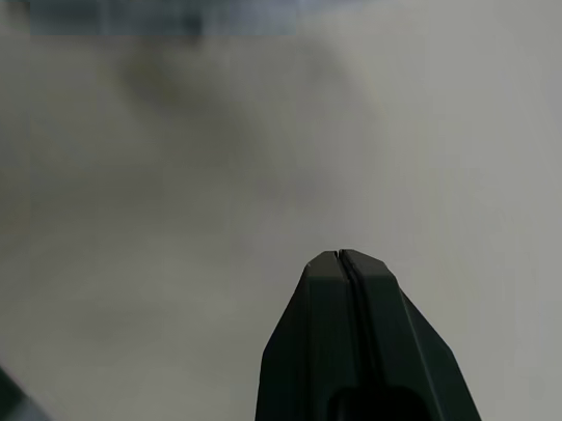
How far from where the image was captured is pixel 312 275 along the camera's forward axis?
75 millimetres

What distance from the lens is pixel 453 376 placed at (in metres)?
0.060

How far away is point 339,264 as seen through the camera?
0.277ft

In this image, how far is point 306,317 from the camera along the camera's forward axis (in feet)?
0.218

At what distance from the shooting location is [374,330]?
0.063 m

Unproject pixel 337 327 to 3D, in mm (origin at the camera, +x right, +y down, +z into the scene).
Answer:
(9, 19, 65)

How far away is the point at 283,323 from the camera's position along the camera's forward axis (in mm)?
69

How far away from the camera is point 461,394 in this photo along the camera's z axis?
0.193ft

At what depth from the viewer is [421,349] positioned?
2.46 inches

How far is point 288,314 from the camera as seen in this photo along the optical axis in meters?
0.070
